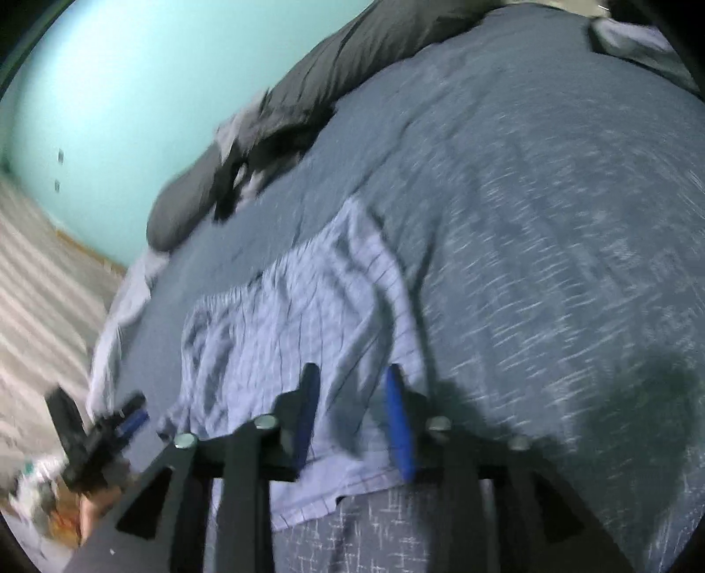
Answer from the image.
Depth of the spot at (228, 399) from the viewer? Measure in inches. 10.2 inches.
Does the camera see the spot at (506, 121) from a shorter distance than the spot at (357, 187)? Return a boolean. True
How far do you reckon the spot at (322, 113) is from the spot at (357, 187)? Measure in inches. 19.7 inches.
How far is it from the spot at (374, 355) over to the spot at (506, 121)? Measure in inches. 10.4 inches.
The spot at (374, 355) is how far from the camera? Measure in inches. 6.7 inches.
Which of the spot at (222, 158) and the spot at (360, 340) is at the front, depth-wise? The spot at (360, 340).
